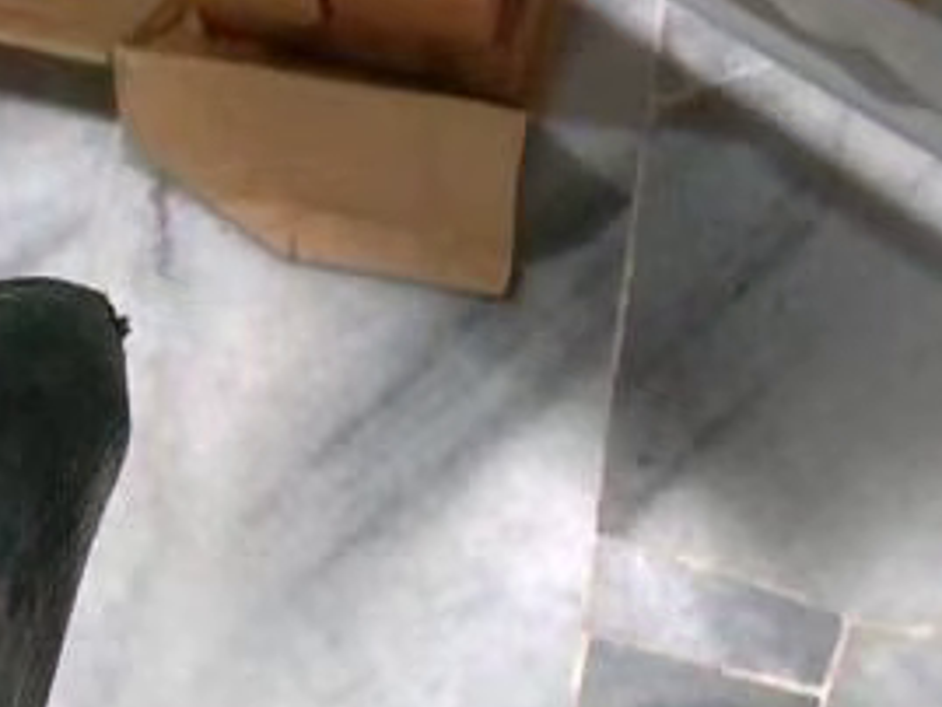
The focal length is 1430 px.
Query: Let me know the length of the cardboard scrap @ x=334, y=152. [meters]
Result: 0.240 m
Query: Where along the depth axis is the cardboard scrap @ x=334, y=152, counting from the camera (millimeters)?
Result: 790 mm
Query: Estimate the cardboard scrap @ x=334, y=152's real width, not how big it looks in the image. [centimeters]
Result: 11.3 cm
